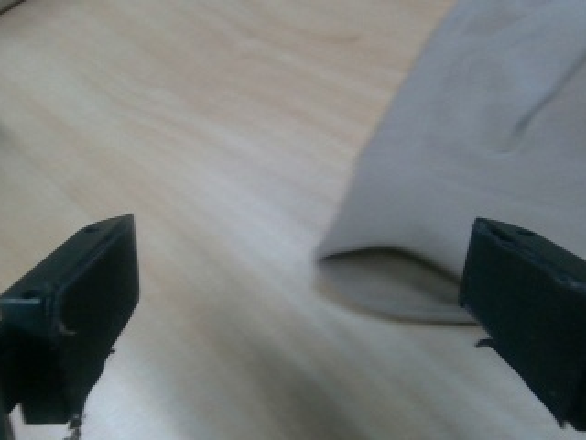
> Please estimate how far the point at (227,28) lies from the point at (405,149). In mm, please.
136 mm
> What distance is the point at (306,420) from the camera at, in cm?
12.6 cm
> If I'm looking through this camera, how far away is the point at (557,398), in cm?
7.3 cm
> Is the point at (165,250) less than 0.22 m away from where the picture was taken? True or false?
true
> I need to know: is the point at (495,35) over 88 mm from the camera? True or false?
true
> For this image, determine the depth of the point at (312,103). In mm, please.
200 mm
